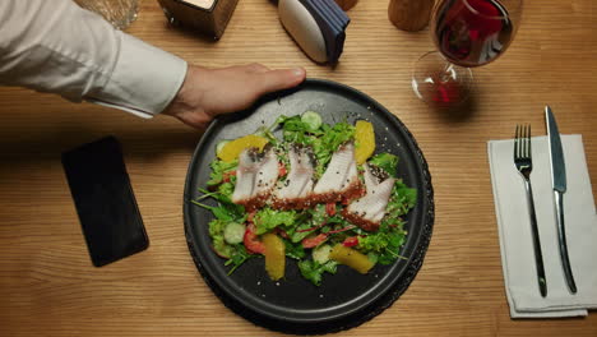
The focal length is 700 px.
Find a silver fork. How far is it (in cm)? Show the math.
Pixel: (526, 175)
Edges: (519, 125), (544, 296)
Size in the image = sqrt((544 - 519)^2 + (296 - 125)^2) = 173 px
Physical size: about 20.5 cm
Distance from the camera = focal length * physical size / size in the image = 700 * 20.5 / 173 = 82.9 cm
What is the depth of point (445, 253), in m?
0.822
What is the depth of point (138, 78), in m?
0.765
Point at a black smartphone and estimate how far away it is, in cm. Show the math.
Pixel: (105, 201)
Edges: (89, 143), (120, 258)
Size in the image = sqrt((120 - 89)^2 + (258 - 143)^2) = 119 px
Physical size: about 14.2 cm
Distance from the camera = focal length * physical size / size in the image = 700 * 14.2 / 119 = 83.5 cm
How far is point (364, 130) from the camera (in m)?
0.815
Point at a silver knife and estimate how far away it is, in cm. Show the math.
Pixel: (559, 192)
Edges: (550, 107), (572, 292)
Size in the image = sqrt((572 - 550)^2 + (292 - 107)^2) = 186 px
Physical size: about 21.9 cm
Distance from the camera = focal length * physical size / size in the image = 700 * 21.9 / 186 = 82.4 cm
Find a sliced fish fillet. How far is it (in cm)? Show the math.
Pixel: (370, 202)
Edges: (360, 226), (380, 179)
Size in the image = sqrt((380 - 360)^2 + (226 - 179)^2) = 51 px
Physical size: about 5.8 cm
Distance from the camera = focal length * physical size / size in the image = 700 * 5.8 / 51 = 79.6 cm
